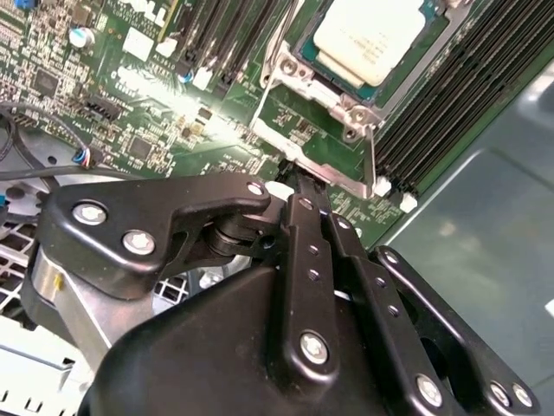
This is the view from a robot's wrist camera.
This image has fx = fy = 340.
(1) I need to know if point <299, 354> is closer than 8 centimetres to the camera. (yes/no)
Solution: yes
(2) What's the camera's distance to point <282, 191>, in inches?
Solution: ~5.7 inches
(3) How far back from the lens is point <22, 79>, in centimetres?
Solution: ~18.7 centimetres
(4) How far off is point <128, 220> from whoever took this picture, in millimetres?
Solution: ~76 millimetres
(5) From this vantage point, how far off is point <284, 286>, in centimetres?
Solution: ~7.9 centimetres
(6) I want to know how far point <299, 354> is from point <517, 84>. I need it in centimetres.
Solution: ~20.0 centimetres
